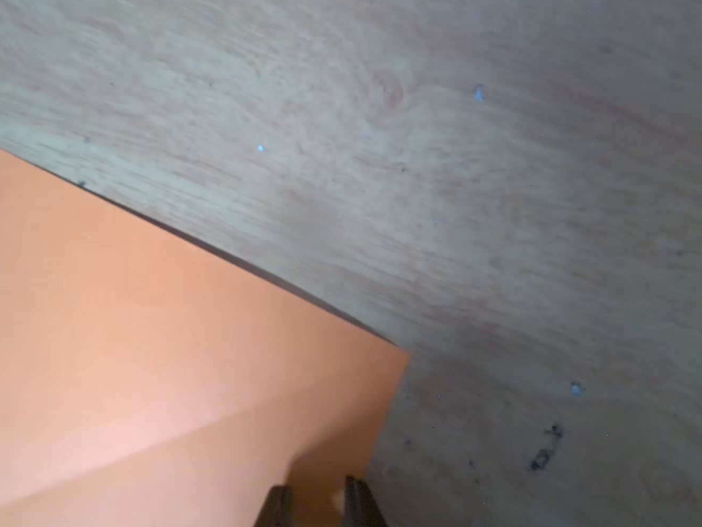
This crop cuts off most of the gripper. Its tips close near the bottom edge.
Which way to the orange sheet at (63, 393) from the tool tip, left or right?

left

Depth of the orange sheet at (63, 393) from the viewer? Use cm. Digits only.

10.3

